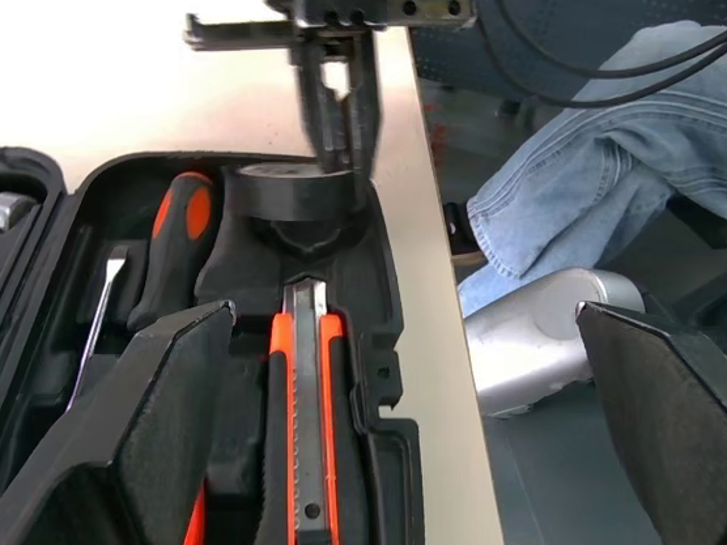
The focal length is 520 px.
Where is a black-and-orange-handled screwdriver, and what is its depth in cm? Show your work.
Position in the image: (187, 220)
Opposite edges: (149, 247), (204, 262)
Apparent size = √((204 - 149)² + (262 - 247)²) = 57 px
True size ≈ 2.4 cm
Depth = focal length × true size / apparent size = 520 × 2.4 / 57 = 21.9 cm
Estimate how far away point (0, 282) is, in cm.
19.8
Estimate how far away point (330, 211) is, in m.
0.222
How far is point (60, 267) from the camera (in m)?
0.210
